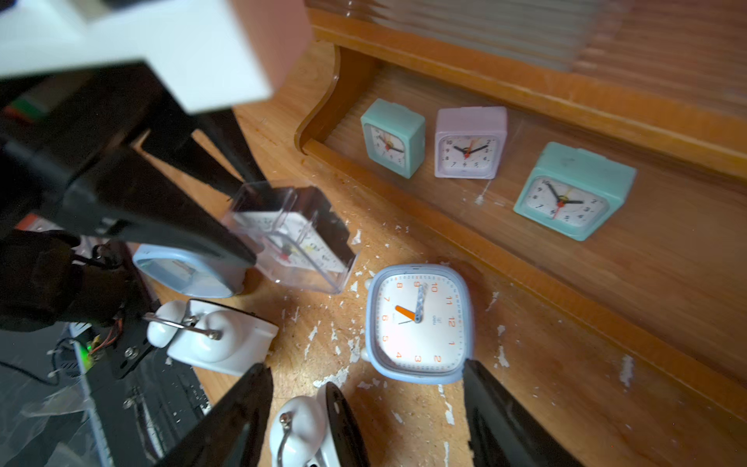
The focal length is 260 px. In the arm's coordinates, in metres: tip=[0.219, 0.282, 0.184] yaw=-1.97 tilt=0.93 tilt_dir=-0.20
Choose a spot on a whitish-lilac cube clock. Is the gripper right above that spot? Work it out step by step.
Whitish-lilac cube clock: at (470, 129)
Going straight down, the gripper lands at: (408, 367)
Error right in the image ≈ 0.071 m
Error up in the image ≈ 0.179 m
Image right, in the arm's axes = (cos(yaw), sin(yaw)) = (cos(-1.97), sin(-1.97)) = (-0.389, -0.921)
Image up, in the arm's axes = (-sin(yaw), cos(yaw)) = (0.921, -0.389)
Move = error right × image right + error up × image up = 0.071 × (-0.389, -0.921) + 0.179 × (0.921, -0.389) = (0.137, -0.135) m
Goal = tip + move = (0.219, 0.282) + (0.137, -0.135) = (0.356, 0.147) m
Distance to move = √(0.137² + (-0.135)²) = 0.192 m
Lined up (within 0.02 m)? 0.192 ≥ 0.02, so no
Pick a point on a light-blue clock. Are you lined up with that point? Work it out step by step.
Light-blue clock: at (392, 125)
Going straight down, the gripper lands at: (408, 367)
Error right in the image ≈ 0.002 m
Error up in the image ≈ 0.198 m
Image right, in the arm's axes = (cos(yaw), sin(yaw)) = (cos(-1.97), sin(-1.97)) = (-0.389, -0.921)
Image up, in the arm's axes = (-sin(yaw), cos(yaw)) = (0.921, -0.389)
Move = error right × image right + error up × image up = 0.002 × (-0.389, -0.921) + 0.198 × (0.921, -0.389) = (0.182, -0.079) m
Goal = tip + move = (0.219, 0.282) + (0.182, -0.079) = (0.401, 0.203) m
Distance to move = √(0.182² + (-0.079)²) = 0.198 m
Lined up (within 0.02 m)? 0.198 ≥ 0.02, so no
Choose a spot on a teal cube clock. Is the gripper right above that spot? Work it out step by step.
Teal cube clock: at (577, 188)
Going straight down, the gripper lands at: (408, 367)
Error right in the image ≈ 0.136 m
Error up in the image ≈ 0.114 m
Image right, in the arm's axes = (cos(yaw), sin(yaw)) = (cos(-1.97), sin(-1.97)) = (-0.389, -0.921)
Image up, in the arm's axes = (-sin(yaw), cos(yaw)) = (0.921, -0.389)
Move = error right × image right + error up × image up = 0.136 × (-0.389, -0.921) + 0.114 × (0.921, -0.389) = (0.052, -0.170) m
Goal = tip + move = (0.219, 0.282) + (0.052, -0.170) = (0.271, 0.112) m
Distance to move = √(0.052² + (-0.170)²) = 0.178 m
Lined up (within 0.02 m)? 0.178 ≥ 0.02, so no
